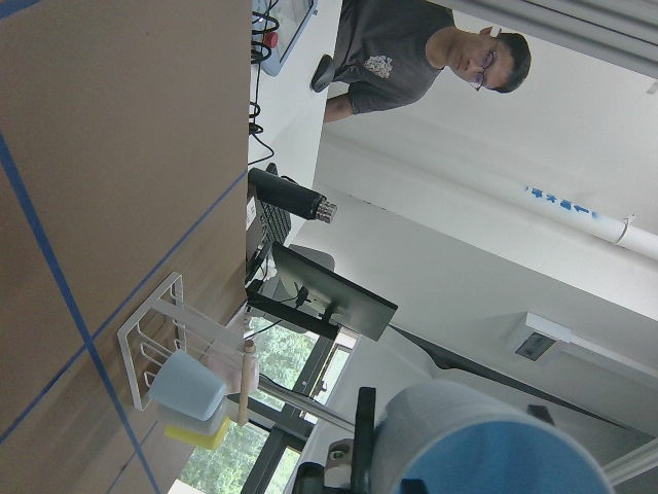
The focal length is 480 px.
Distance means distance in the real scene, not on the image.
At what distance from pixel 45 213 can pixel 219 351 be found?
403 millimetres

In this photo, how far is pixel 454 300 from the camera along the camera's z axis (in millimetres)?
2723

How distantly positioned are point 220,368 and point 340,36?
123.9cm

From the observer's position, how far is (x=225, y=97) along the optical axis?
2.209 ft

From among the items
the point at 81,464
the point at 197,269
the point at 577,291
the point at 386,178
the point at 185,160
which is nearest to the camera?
the point at 185,160

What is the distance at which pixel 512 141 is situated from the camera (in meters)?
2.680

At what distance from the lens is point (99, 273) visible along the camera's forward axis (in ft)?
1.831

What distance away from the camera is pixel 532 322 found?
2.527 metres

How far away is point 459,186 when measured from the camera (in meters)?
2.623

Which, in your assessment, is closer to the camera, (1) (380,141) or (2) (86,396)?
(2) (86,396)

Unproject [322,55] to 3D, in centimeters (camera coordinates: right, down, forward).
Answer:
(-2.0, -52.6, 129.3)

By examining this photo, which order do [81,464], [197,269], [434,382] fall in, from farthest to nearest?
[197,269], [81,464], [434,382]

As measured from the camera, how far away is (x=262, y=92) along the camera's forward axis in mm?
1041

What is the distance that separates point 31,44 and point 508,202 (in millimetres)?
2499

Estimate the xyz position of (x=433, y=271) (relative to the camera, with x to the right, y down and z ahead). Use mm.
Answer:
(572, 118, 2635)

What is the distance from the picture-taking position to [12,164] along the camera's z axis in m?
0.387

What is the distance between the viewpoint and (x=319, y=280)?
44.30 inches

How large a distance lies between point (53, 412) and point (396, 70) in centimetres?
147.6

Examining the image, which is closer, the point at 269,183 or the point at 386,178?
the point at 269,183

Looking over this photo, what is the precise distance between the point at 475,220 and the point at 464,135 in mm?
579

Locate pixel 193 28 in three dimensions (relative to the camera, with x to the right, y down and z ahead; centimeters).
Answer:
(-15.4, -25.1, 54.0)

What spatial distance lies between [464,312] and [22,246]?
2.593m

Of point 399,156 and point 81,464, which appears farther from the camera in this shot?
point 399,156
